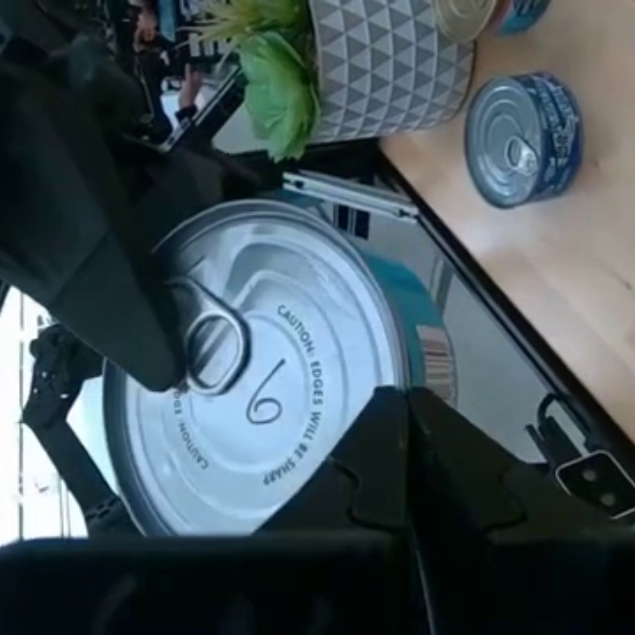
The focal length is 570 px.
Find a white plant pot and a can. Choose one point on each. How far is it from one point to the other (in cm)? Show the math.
White plant pot: at (394, 67), depth: about 41.1 cm
Can: at (522, 117), depth: about 35.8 cm
Offset in the image plane: about 9.4 cm
Depth offset = 41.1 - 35.8 = 5.3 cm
Total distance = sqrt(offset in the image plane^2 + depth offset^2) = sqrt(9.4^2 + 5.3^2) = 10.8 cm
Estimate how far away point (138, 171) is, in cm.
16.3
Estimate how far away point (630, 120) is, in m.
0.318
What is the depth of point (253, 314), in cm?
12.9
